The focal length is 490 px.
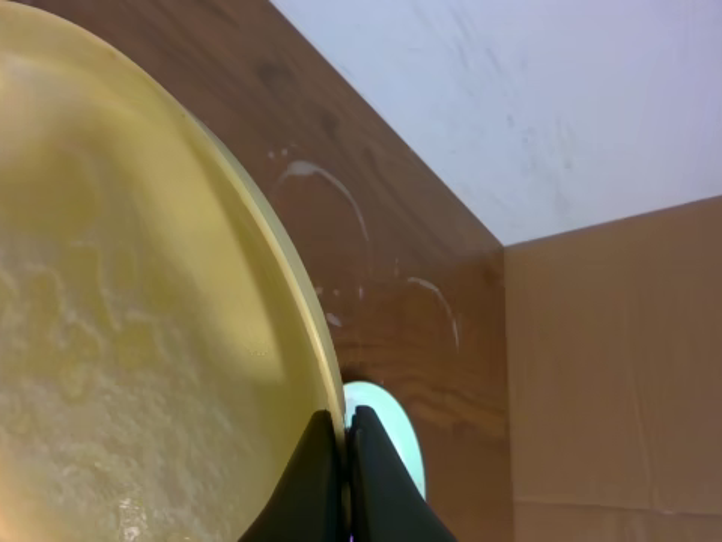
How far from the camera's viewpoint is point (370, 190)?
57.9cm

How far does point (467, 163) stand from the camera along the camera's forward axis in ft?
2.33

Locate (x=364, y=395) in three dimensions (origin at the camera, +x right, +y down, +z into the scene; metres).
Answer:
(0.003, 0.121, 0.478)

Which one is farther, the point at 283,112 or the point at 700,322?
the point at 700,322

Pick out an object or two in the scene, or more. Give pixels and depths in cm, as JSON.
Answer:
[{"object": "yellow plate", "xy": [51, 301], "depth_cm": 11.4}]

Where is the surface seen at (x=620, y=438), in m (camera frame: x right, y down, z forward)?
(0.343, 0.222, 0.666)

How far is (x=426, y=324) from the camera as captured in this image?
2.020 ft

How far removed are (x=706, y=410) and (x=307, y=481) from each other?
28.47 inches

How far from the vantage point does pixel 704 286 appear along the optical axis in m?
0.69

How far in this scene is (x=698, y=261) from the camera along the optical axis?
0.70 meters

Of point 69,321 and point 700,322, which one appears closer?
point 69,321

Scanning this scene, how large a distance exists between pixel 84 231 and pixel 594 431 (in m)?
0.73

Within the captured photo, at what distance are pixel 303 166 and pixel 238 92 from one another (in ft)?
0.31

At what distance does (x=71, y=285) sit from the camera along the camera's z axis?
0.11 m

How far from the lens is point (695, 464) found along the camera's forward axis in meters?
0.61

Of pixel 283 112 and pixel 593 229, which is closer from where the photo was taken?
pixel 283 112

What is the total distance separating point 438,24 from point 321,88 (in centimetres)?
14.0

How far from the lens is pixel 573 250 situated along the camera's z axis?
0.82 metres
